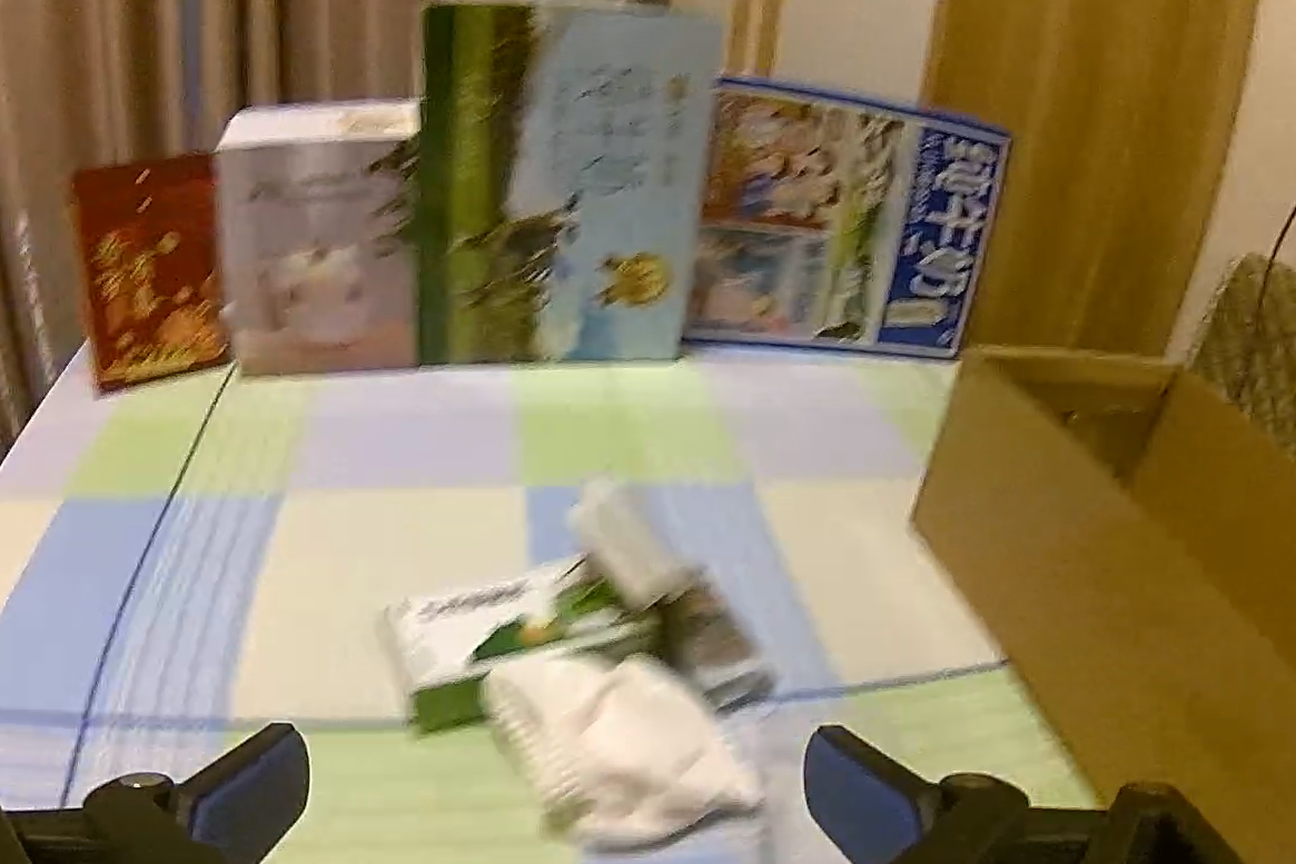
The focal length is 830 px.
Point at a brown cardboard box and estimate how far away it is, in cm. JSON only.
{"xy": [1181, 597], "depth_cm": 27.5}
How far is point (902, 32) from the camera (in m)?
0.646
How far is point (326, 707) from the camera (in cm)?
35.6
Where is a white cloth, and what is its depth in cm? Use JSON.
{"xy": [625, 753], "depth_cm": 30.7}
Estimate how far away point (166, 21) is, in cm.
105.8
